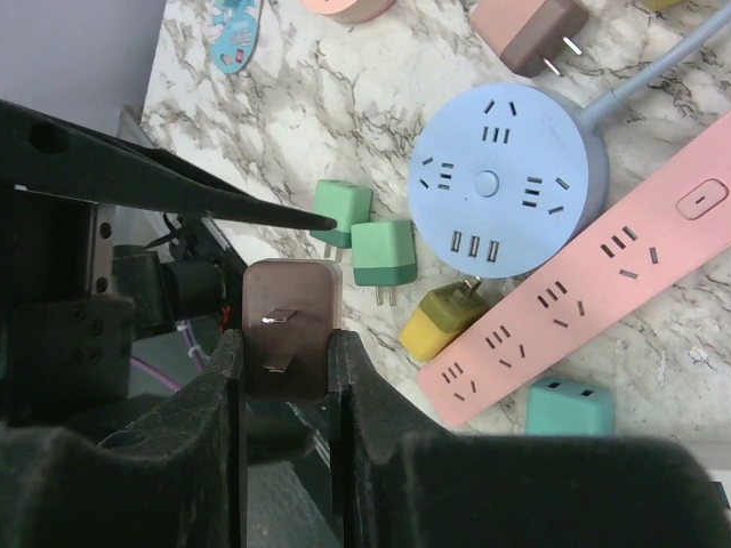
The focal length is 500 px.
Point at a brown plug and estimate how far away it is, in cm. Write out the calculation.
Pixel: (292, 288)
Edge pixels: (291, 260), (291, 400)
Size in pixels = 400 - 260 = 140 px
Real size ≈ 3.9 cm
Depth = focal length · real size / size in pixels = 500 · 3.9 / 140 = 13.9 cm
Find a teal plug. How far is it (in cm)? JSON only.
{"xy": [569, 405], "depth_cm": 26.7}
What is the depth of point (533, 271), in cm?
27.2
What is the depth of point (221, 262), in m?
0.528
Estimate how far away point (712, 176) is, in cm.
20.7
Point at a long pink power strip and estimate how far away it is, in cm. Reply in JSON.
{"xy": [723, 187], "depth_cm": 20.3}
